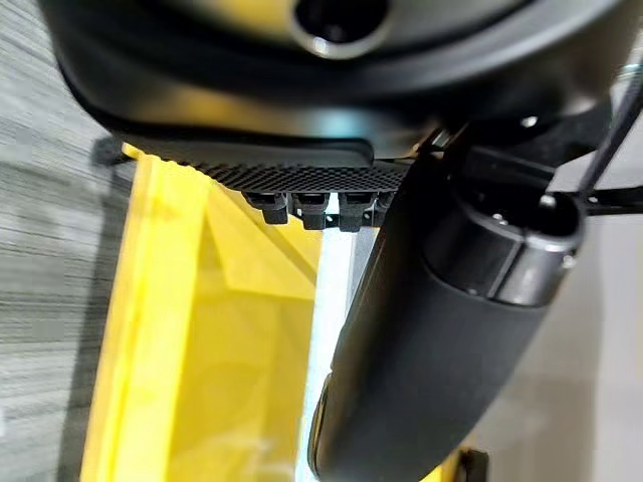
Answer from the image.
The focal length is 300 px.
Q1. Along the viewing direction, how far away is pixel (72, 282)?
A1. ~50.7 cm

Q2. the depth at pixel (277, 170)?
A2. ~8.7 cm

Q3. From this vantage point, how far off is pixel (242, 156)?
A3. ~7.2 cm

